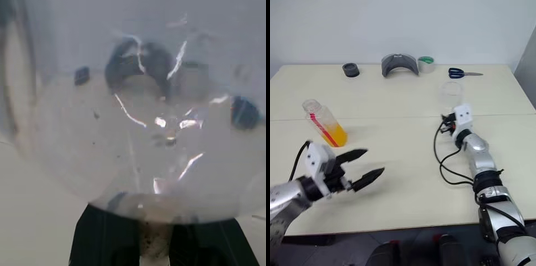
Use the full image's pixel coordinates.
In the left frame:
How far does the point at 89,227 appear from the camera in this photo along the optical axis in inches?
2.45

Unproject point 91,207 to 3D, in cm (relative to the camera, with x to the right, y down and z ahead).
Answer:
(-1.1, 1.9, 6.6)

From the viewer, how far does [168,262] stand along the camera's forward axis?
0.257ft

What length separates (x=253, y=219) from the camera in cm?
17.6

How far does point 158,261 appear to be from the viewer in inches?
3.04

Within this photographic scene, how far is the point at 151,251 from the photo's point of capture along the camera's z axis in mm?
75

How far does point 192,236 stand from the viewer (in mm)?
65

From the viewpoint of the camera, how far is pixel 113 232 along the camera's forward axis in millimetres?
61

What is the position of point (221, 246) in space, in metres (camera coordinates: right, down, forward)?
(0.021, 0.027, 0.062)

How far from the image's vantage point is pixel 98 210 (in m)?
0.066
